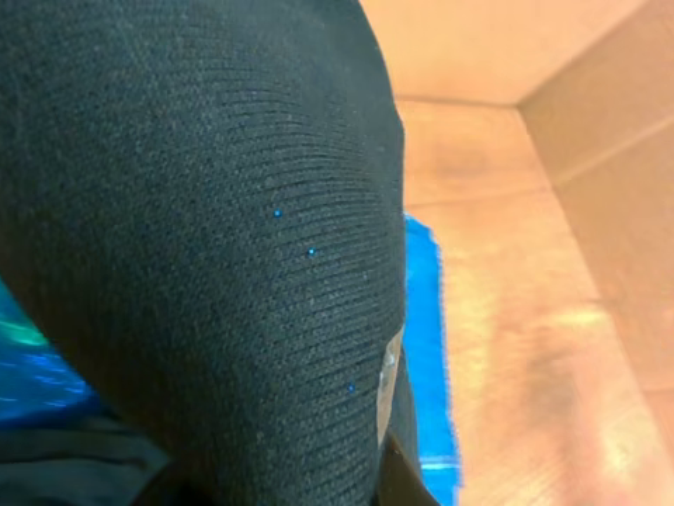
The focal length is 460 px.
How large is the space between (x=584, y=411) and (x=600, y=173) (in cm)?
39.9

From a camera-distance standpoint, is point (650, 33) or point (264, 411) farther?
point (650, 33)

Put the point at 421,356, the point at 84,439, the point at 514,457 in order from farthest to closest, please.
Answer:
the point at 514,457, the point at 421,356, the point at 84,439

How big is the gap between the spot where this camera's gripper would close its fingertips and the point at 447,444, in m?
0.442

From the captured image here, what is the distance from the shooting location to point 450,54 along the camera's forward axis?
2.102ft

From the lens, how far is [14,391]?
0.285 metres

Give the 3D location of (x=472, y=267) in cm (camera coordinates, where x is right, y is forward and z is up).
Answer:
(19.3, 67.2, -2.1)

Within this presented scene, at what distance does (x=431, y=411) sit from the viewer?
0.485 m

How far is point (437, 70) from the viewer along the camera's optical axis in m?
0.674

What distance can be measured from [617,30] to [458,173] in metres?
0.353

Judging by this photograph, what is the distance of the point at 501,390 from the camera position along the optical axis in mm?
625

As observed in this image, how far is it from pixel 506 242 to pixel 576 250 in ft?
0.689

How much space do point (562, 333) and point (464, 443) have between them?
30.1 centimetres

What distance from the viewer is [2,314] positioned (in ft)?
0.966

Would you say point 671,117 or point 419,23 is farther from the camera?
point 671,117

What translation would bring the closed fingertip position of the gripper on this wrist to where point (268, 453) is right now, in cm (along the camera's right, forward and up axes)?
(0.0, -4.1, 1.0)

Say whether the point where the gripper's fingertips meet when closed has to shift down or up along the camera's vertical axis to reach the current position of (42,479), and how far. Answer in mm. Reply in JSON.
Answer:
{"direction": "down", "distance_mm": 113}

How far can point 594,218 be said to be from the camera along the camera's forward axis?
83.9 cm

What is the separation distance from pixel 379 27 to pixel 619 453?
28.56 inches

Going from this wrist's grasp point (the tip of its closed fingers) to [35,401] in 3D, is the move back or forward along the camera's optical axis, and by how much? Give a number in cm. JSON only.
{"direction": "forward", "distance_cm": 19.5}

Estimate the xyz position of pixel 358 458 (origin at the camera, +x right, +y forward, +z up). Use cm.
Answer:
(0.3, 6.0, -2.7)

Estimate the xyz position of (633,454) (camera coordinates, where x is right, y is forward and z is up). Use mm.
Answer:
(474, 758, -323)

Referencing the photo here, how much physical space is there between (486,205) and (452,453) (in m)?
0.400

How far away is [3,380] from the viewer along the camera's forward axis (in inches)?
11.18

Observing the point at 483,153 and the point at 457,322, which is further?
the point at 483,153

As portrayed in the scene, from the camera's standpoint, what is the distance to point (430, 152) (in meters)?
0.701

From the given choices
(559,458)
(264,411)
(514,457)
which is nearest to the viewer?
(264,411)
